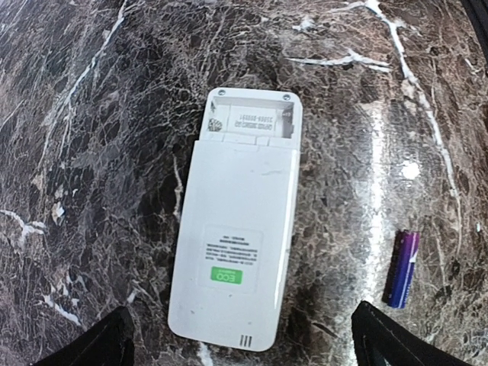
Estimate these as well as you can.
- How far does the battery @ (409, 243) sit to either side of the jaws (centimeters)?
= right 8.9
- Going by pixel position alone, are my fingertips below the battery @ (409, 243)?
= yes
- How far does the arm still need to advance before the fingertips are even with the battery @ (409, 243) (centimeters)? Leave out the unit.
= 3.2
